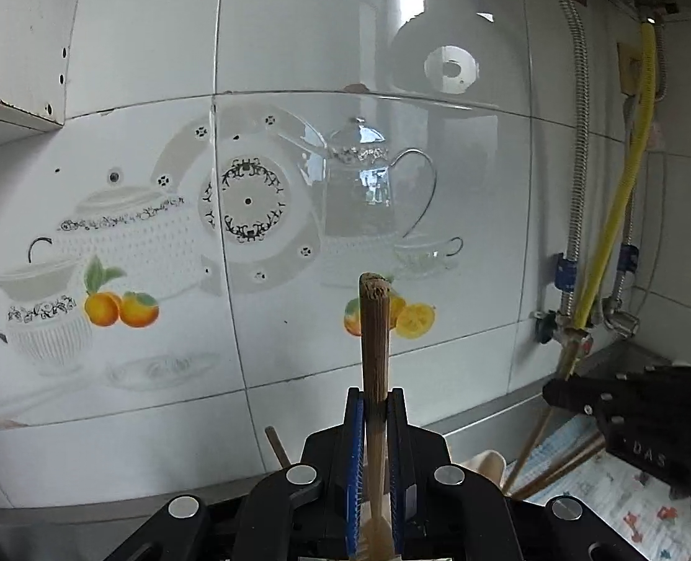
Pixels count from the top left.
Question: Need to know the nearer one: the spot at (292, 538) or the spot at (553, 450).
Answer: The spot at (292, 538)

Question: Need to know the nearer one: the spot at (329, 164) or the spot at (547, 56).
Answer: The spot at (329, 164)

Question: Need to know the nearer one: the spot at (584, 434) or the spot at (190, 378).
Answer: The spot at (190, 378)

